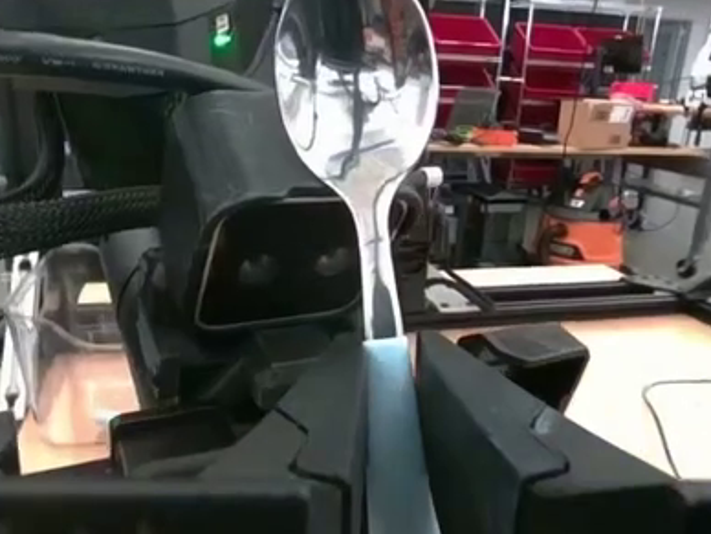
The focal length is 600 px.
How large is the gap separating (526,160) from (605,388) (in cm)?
321.8

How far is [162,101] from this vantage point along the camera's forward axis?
15.8cm

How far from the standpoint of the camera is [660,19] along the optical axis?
4676mm

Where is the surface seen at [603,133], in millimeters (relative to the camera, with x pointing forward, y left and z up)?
(3091, -1281, 693)

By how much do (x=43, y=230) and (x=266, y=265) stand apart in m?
0.065

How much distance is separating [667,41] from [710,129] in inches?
67.28

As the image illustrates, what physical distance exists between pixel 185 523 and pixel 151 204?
0.153 metres

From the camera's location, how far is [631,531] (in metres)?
0.043

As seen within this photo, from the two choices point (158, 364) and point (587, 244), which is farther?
point (587, 244)

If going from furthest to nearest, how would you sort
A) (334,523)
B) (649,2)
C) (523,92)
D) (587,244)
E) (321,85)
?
1. (649,2)
2. (523,92)
3. (587,244)
4. (321,85)
5. (334,523)

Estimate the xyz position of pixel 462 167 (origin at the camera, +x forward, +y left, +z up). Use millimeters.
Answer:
(3664, -656, 610)

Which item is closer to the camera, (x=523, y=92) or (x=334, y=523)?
(x=334, y=523)

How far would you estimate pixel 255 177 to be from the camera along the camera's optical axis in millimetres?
131

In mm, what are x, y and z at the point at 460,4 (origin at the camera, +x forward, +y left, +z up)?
(4294, -765, 1912)

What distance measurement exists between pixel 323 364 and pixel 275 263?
0.056 metres

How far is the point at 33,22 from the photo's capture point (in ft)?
0.528

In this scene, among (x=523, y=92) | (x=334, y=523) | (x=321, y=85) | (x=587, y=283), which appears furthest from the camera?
(x=523, y=92)

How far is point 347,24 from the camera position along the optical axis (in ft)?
0.389

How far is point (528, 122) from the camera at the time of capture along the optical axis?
420.7 cm

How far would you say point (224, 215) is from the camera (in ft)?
0.422

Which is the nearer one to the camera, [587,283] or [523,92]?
[587,283]

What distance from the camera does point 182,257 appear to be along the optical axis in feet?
0.477

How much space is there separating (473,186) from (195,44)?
3.303 m
